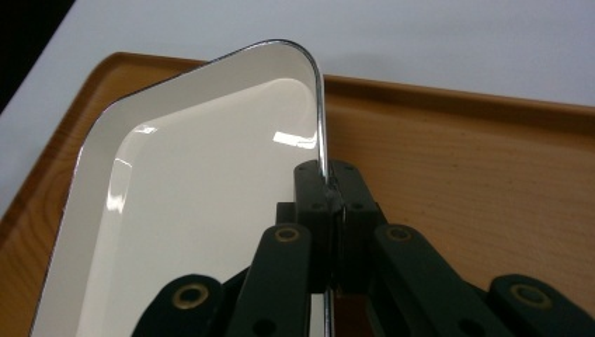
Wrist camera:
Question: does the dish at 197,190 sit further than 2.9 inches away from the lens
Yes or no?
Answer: Yes

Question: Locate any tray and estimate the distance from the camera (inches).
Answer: 465,160, 4.5 inches

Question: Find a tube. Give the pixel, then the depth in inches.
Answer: Not in frame

